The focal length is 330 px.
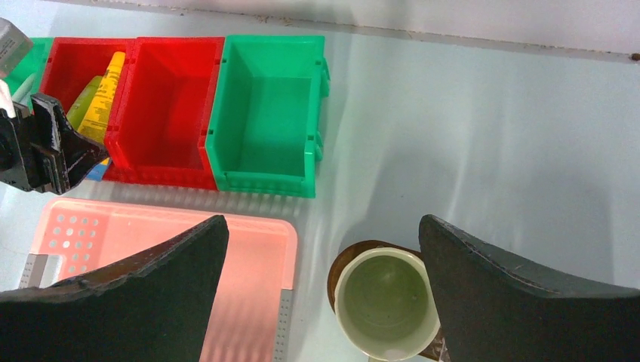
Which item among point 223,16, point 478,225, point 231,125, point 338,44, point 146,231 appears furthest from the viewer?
point 223,16

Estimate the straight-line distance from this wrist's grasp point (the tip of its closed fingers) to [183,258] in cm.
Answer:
6.4

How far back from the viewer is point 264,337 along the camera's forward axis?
376 millimetres

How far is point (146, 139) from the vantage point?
16.62 inches

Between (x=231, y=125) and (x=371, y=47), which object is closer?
(x=231, y=125)

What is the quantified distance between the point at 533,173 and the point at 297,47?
313mm

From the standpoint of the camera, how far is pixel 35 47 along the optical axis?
17.22 inches

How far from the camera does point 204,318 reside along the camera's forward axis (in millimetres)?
120

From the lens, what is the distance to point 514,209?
370 millimetres

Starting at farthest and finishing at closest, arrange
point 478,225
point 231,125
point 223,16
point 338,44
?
point 223,16 → point 338,44 → point 231,125 → point 478,225

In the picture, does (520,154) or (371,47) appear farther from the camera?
(371,47)

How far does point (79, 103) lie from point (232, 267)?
302 millimetres

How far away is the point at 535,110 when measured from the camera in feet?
1.289

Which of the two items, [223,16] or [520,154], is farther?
[223,16]

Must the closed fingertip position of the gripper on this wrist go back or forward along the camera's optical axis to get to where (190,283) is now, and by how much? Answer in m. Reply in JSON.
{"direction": "back", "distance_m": 0.042}

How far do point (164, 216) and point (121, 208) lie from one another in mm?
46

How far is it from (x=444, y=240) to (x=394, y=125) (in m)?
0.314

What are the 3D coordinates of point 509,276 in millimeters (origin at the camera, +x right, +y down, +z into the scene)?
(45, 23, 78)

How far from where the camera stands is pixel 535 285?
2.75 inches

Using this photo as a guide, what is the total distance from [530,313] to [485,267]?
0.019 metres

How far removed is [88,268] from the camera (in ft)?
1.351

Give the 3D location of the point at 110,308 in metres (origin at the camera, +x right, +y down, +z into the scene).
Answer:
(-0.045, 0.026, 0.068)

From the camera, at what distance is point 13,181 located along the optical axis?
30.8 cm

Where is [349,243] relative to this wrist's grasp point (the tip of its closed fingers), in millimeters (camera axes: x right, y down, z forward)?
(33, 56, 239)

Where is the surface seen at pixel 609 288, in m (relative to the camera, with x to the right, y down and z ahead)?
(0.059, 0.022, 0.066)

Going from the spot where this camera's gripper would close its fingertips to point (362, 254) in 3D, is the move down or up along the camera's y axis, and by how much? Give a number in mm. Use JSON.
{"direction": "down", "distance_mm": 44}
